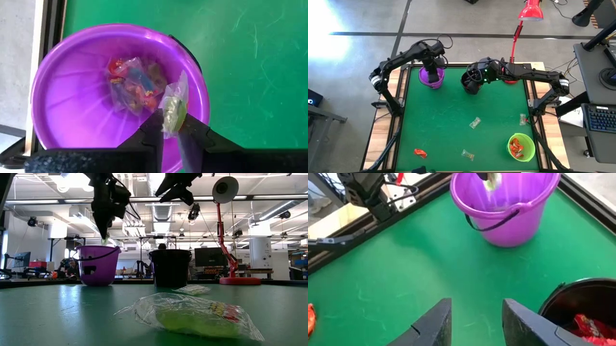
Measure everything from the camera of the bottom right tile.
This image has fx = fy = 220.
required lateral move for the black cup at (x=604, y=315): right
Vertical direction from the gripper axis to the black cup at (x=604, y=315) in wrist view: down
